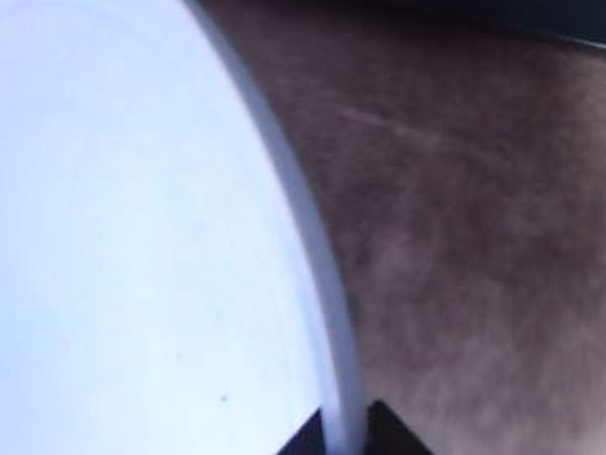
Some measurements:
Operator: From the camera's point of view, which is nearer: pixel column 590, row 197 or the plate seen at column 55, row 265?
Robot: pixel column 590, row 197
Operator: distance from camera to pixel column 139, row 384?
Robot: about 16.3cm
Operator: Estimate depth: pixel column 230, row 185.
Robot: about 13.0cm
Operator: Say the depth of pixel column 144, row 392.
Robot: about 16.2cm
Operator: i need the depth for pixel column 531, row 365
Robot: about 14.7cm
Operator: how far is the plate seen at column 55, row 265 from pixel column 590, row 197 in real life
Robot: about 11.7cm
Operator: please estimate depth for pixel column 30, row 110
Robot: about 16.6cm
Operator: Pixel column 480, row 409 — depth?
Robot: about 15.3cm
